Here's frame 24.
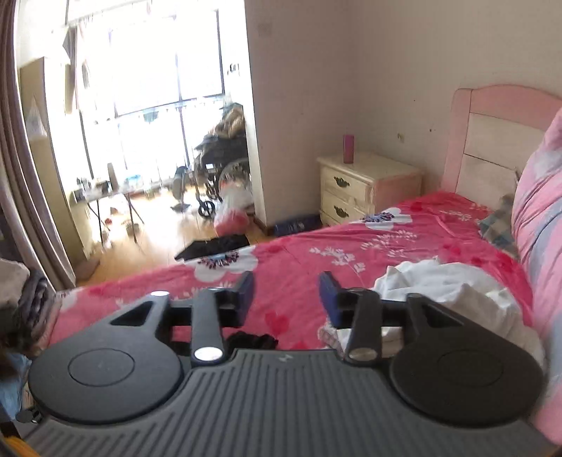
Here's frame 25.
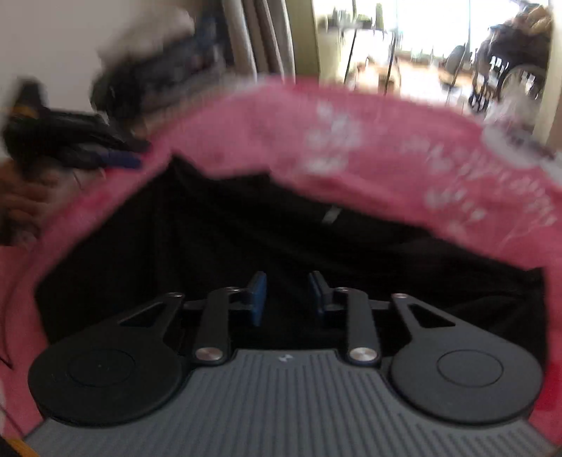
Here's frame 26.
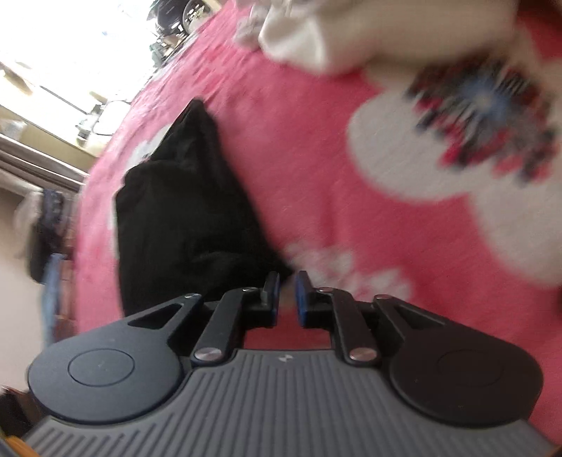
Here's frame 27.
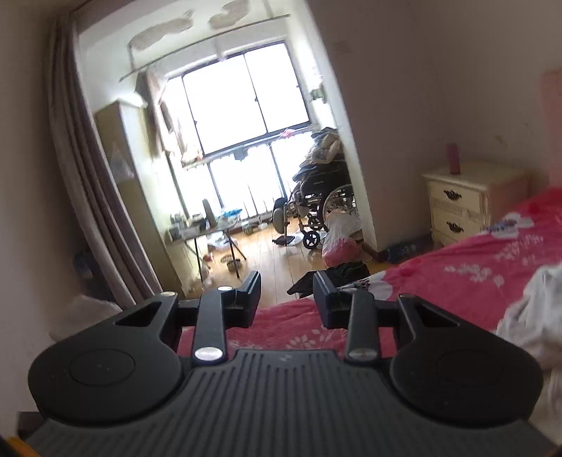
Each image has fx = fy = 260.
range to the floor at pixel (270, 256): 2602 mm
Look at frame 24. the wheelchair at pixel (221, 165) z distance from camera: 2061 mm
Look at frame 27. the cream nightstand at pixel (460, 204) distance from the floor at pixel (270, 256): 1854 mm
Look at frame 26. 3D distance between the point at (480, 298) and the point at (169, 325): 141 mm
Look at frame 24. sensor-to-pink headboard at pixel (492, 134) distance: 754 mm
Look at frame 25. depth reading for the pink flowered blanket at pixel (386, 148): 296 mm
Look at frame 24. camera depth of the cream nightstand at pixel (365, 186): 1191 mm
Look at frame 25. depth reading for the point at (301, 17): 1378 mm
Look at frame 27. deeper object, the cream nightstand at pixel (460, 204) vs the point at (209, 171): the point at (209, 171)
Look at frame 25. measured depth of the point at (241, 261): 215 mm
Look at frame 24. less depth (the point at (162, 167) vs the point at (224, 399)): the point at (224, 399)
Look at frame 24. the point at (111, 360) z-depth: 47 mm
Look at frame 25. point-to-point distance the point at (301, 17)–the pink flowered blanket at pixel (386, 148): 1686 mm
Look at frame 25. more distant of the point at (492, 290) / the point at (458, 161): the point at (458, 161)
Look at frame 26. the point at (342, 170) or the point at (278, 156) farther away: the point at (278, 156)
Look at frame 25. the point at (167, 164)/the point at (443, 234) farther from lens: the point at (167, 164)
